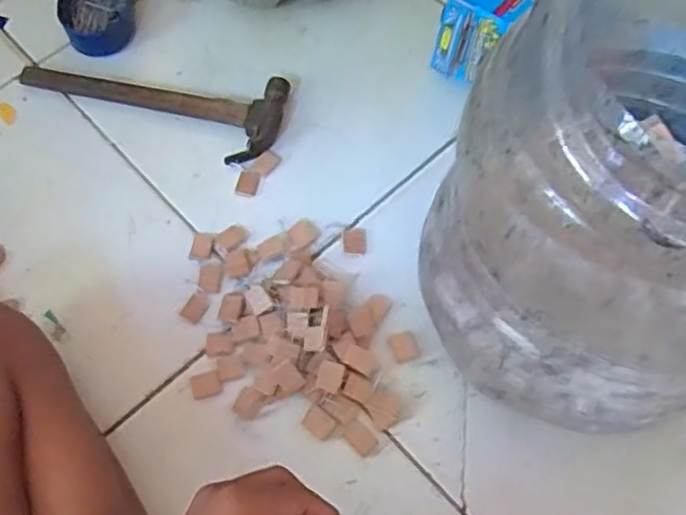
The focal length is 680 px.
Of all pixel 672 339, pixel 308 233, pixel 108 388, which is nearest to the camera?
pixel 672 339

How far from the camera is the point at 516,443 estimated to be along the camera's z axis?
58.4cm

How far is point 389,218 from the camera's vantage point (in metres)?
0.670

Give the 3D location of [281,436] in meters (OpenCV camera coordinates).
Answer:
(-0.054, 0.148, 0.571)

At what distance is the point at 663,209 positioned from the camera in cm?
31.5

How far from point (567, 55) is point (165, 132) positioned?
46.0 centimetres

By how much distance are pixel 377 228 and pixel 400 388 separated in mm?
157

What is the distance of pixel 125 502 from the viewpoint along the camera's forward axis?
0.508 metres

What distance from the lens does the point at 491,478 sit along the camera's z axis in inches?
22.56

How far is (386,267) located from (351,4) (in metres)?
0.329

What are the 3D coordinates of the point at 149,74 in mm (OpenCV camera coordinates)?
(-221, -209, 738)

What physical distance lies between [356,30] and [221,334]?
15.20 inches

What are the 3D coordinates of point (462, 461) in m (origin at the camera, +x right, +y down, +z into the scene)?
(0.093, 0.164, 0.577)

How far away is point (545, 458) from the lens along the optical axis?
0.579 m

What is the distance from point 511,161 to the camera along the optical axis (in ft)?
1.194

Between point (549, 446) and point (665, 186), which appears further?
point (549, 446)

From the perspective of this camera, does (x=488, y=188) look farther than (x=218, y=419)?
No

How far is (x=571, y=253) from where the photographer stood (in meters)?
0.354

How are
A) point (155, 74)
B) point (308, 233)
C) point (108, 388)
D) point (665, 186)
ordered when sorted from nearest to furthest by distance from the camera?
point (665, 186), point (108, 388), point (308, 233), point (155, 74)

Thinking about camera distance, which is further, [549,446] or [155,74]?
[155,74]

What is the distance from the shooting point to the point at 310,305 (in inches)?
23.53

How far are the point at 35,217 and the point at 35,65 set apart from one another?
19.3cm

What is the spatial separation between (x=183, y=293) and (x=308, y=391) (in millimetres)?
144
